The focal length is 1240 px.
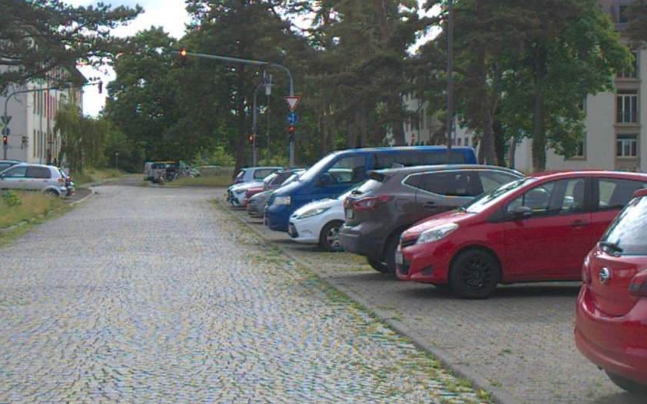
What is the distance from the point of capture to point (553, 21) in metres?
53.1

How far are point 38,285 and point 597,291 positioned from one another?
8.99 m

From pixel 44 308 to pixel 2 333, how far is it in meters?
2.07

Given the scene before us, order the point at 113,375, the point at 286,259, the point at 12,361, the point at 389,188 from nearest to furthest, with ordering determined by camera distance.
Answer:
1. the point at 113,375
2. the point at 12,361
3. the point at 389,188
4. the point at 286,259

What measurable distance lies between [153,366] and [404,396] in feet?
6.56

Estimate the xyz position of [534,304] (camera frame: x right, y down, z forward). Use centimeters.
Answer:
(244, 113, 1459)

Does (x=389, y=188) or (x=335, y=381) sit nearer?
(x=335, y=381)

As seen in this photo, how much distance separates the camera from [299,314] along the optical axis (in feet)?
43.5

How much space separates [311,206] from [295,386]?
51.5 feet

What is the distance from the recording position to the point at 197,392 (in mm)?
8422

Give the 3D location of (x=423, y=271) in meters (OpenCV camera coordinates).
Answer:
(1.21, 0.80, 15.30)

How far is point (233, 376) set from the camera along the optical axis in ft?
29.8

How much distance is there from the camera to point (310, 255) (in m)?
22.5

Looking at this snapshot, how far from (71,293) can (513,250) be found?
5418 millimetres

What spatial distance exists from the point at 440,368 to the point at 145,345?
8.17 ft

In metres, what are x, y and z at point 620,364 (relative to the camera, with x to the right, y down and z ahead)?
(1.88, 0.98, 8.01)

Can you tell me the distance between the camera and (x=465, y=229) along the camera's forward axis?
15.2 meters

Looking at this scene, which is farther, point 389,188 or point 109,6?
point 109,6

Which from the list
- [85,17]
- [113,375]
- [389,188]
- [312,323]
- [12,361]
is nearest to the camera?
[113,375]

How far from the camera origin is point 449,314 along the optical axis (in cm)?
1365

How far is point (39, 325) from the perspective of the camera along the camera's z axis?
11850mm

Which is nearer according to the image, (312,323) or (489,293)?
(312,323)

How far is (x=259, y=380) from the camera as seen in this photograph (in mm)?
8861
